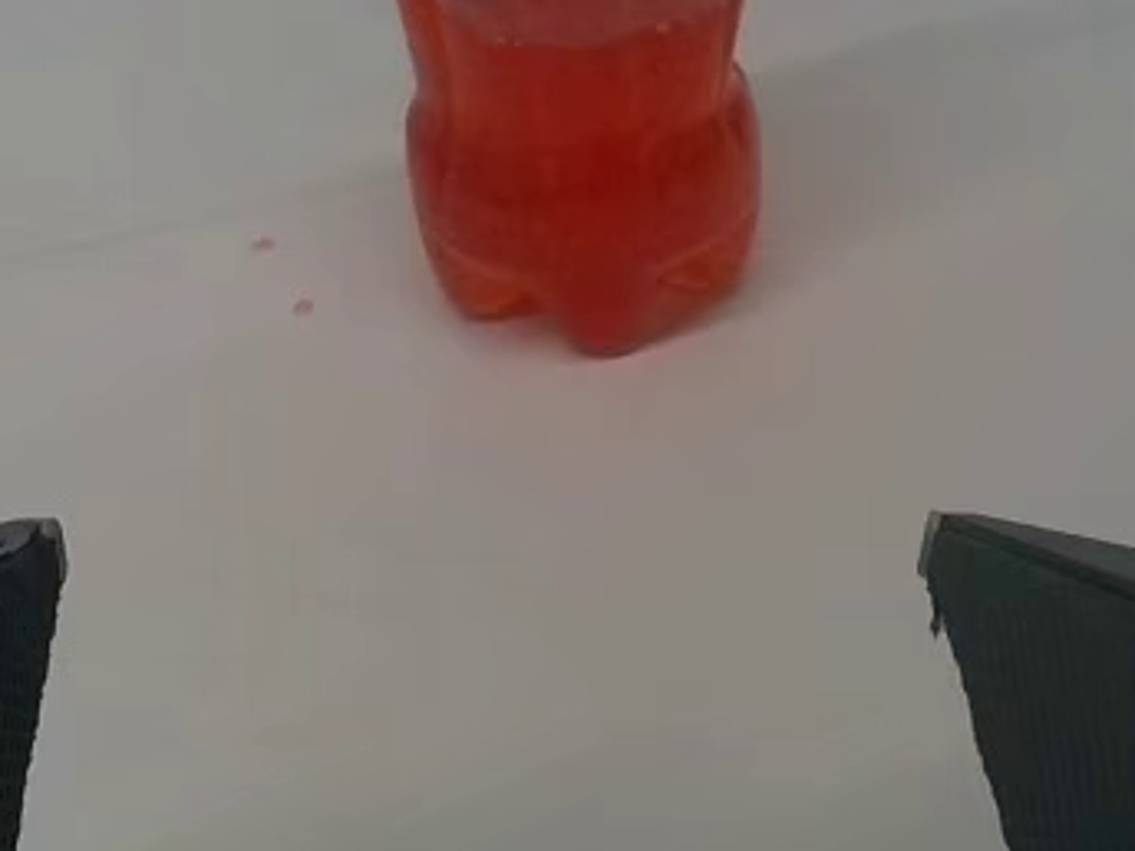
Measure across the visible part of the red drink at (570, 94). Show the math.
Real size ≈ 5.5 cm
Edges: (416, 97), (746, 91)
Apparent size = sqrt((746 - 416)^2 + (97 - 91)^2) = 330 px
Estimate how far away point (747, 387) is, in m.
0.218
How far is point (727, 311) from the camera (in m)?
0.234
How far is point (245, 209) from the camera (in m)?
0.285
